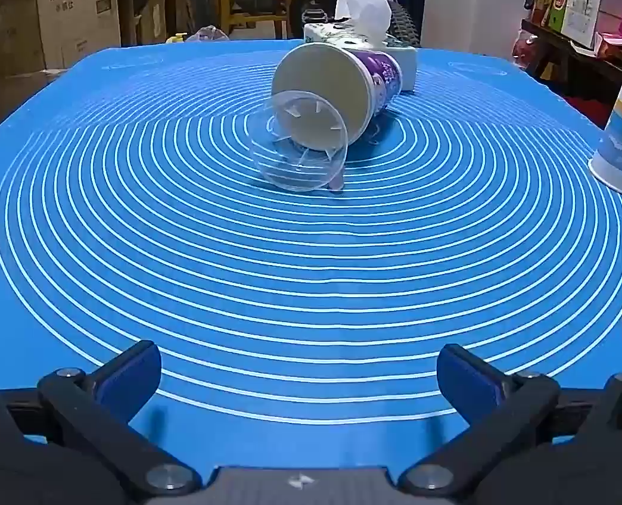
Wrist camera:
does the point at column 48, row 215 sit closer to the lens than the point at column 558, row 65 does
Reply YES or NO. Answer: YES
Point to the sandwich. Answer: The camera can't see the sandwich from here.
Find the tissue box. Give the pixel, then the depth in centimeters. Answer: column 361, row 31, 43.4 cm
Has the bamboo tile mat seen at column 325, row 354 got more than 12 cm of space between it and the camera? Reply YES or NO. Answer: I can't find the bamboo tile mat in this picture.
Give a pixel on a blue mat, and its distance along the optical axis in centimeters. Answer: column 242, row 281, 21.4 cm
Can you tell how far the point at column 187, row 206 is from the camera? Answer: 26.2 cm from the camera.
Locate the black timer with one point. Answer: I can't tell, because I don't see any black timer.
